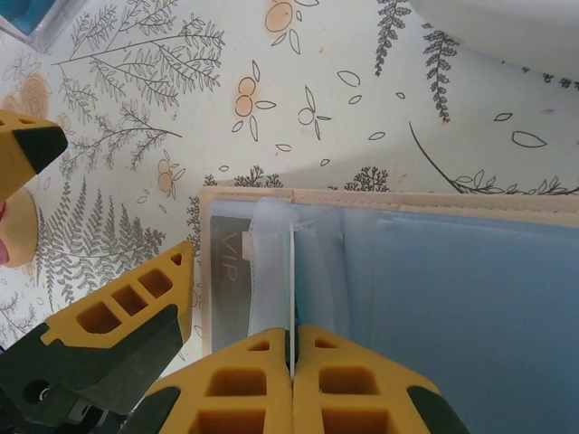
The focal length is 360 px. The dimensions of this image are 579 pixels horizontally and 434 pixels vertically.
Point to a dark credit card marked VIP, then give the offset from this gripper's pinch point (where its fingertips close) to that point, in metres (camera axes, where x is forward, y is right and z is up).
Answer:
(227, 272), offset (0.067, -0.029, 0.009)

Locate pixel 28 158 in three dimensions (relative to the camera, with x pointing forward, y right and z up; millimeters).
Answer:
(173, -129, 28)

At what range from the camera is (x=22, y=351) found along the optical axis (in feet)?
0.324

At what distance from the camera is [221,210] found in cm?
16.1

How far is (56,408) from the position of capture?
99 mm

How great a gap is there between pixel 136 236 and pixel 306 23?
5.58 inches

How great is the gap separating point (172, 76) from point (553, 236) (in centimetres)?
16.9

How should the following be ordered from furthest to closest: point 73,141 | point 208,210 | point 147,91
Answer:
point 73,141 → point 147,91 → point 208,210

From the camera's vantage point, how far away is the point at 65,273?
0.811 ft

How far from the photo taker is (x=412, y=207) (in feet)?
0.382

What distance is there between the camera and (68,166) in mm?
235

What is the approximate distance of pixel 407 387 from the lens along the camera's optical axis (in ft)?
0.205

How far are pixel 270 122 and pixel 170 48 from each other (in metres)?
0.073

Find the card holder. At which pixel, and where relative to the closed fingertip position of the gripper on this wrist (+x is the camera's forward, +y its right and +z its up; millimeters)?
(380, 195), offset (29, 30, 41)

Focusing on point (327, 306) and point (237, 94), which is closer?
point (327, 306)

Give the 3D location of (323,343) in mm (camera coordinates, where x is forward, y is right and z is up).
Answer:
(81, 8, -29)

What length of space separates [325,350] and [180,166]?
0.129 meters

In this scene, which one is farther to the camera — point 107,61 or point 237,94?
point 107,61

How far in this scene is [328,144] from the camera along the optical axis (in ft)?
0.434
